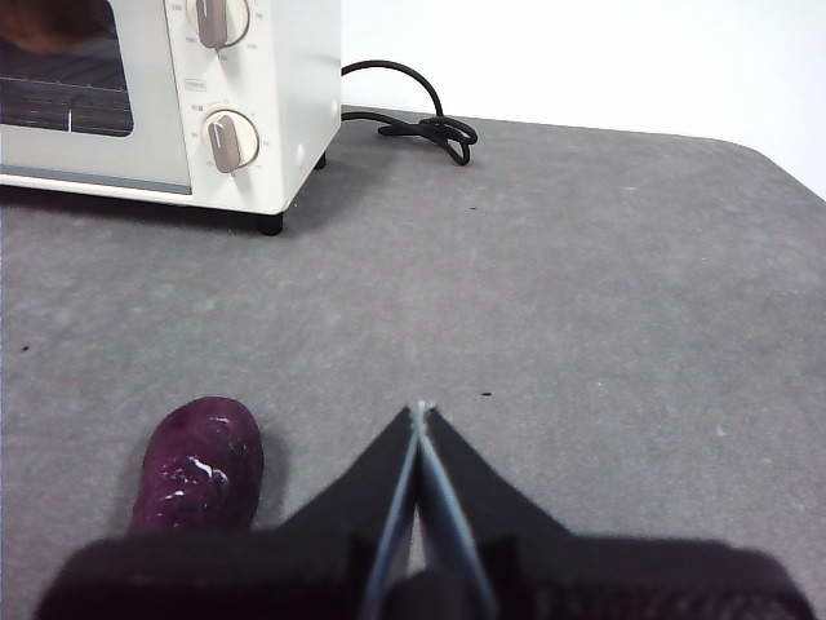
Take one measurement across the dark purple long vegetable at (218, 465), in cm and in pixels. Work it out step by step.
Physical size ≈ 4.4 cm
Edges: (143, 465), (262, 465)
Apparent size = 262 − 143 = 119 px
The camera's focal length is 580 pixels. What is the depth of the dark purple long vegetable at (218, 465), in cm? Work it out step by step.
Distance = focal length × physical size / apparent size = 580 × 4.4 / 119 = 21.4 cm
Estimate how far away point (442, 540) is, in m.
0.096
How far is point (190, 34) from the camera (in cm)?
34.3
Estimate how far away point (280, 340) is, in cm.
33.8
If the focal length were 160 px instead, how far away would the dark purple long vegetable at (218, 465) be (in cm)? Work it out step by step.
Distance = focal length × physical size / apparent size = 160 × 4.4 / 119 = 5.9 cm
